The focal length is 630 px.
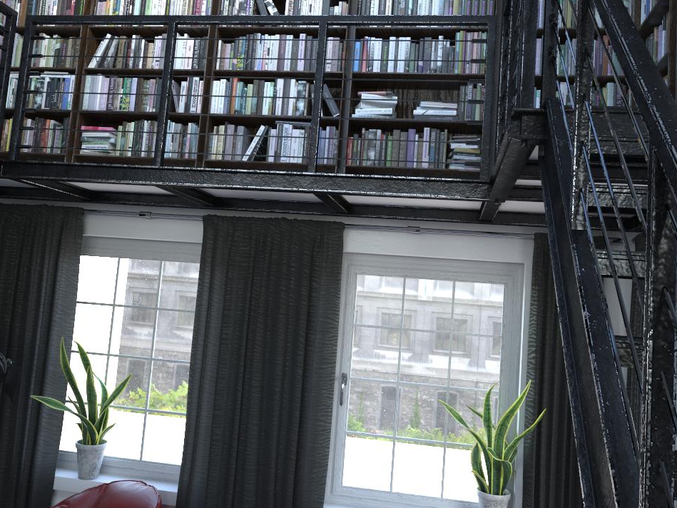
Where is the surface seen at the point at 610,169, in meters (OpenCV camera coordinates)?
(1.05, -0.33, 2.41)

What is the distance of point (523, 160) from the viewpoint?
213cm

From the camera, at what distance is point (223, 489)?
399 cm

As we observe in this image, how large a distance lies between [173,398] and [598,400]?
374 cm

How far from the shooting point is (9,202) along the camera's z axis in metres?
4.50

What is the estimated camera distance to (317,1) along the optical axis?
3.95 metres

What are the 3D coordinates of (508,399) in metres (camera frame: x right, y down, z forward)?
(1.05, 0.90, 3.94)

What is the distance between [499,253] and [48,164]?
104 inches

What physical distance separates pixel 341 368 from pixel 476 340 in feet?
2.91

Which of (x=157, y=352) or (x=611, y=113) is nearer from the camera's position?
(x=611, y=113)

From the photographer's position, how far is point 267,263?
158 inches

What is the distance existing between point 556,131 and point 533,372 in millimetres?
2353

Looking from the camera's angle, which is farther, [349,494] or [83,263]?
[83,263]

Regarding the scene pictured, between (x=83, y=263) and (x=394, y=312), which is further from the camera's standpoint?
(x=83, y=263)

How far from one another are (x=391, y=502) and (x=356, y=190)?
2084 millimetres

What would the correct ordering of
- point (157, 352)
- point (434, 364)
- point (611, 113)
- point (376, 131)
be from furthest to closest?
point (157, 352) > point (434, 364) > point (376, 131) > point (611, 113)

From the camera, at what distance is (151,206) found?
4313 mm

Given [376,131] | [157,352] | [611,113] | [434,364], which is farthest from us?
[157,352]

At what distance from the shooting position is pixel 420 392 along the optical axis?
4.05 m

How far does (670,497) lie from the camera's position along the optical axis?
2.38 feet

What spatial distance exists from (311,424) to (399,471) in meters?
0.67

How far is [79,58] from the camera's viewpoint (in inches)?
165

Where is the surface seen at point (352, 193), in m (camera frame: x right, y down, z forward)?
(0.07, -0.30, 3.12)
